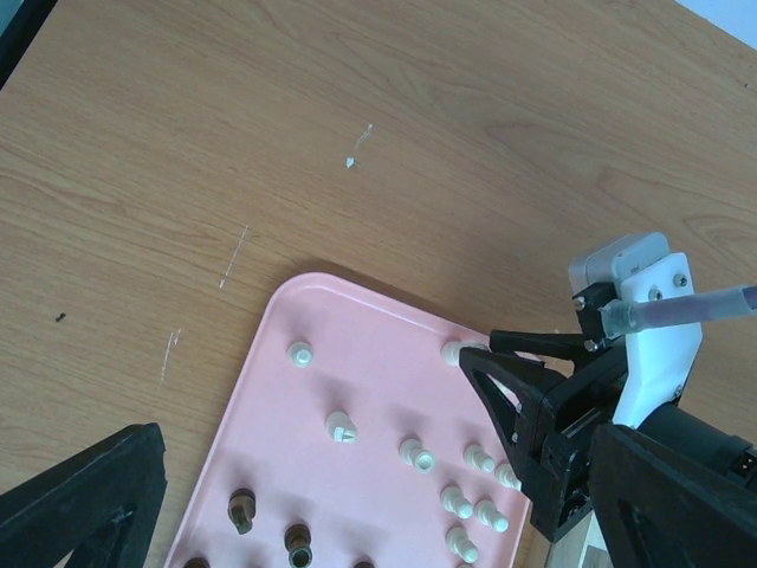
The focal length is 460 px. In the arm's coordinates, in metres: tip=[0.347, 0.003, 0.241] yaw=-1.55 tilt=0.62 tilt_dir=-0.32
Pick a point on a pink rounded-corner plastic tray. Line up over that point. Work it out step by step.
Pink rounded-corner plastic tray: at (369, 508)
Going straight down, the gripper lands at: (301, 384)
Offset right in the picture ≈ 0.047 m
Offset up in the picture ≈ -0.083 m
Picture right, in the arm's axes = (cos(yaw), sin(yaw)) = (cos(-1.55), sin(-1.55)) = (0.021, -1.000)
Picture up, in the arm's axes = (-sin(yaw), cos(yaw)) = (1.000, 0.021)
Move = offset right · picture right + offset up · picture up = 0.047 · (0.021, -1.000) + (-0.083) · (1.000, 0.021) = (-0.082, -0.049) m
Goal = tip + move = (0.347, 0.003) + (-0.082, -0.049) = (0.265, -0.046) m
Length of the move = √((-0.082)² + (-0.049)²) = 0.096 m
Already lined up (within 0.02 m)? 0.096 ≥ 0.02, so no
